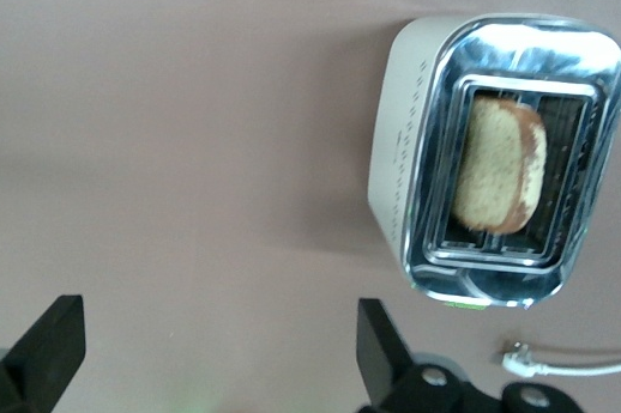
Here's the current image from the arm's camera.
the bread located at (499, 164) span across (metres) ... 0.07
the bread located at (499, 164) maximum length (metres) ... 0.10
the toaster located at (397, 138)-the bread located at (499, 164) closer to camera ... bread
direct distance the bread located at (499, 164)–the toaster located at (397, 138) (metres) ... 0.10
